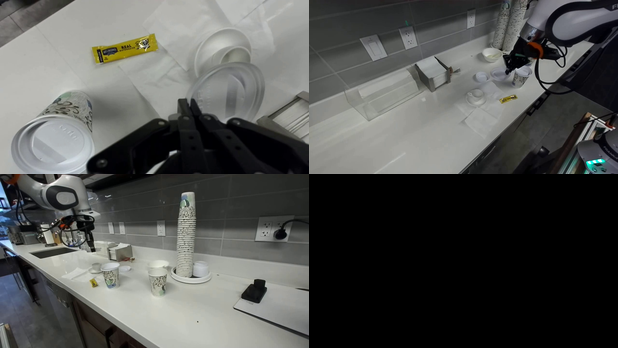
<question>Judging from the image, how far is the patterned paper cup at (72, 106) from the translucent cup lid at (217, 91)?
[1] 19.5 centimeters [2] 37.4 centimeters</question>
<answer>1</answer>
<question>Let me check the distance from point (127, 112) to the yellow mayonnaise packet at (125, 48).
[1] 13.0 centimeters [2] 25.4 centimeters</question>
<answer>1</answer>
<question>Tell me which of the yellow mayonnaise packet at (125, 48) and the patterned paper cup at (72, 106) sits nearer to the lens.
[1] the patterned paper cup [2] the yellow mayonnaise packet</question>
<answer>1</answer>
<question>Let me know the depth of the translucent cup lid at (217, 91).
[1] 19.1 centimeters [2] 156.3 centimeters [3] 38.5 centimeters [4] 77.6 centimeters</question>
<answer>1</answer>
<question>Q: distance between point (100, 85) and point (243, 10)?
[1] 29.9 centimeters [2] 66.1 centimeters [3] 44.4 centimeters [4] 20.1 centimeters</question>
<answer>1</answer>
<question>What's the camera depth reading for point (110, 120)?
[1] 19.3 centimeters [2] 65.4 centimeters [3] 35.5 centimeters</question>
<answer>3</answer>
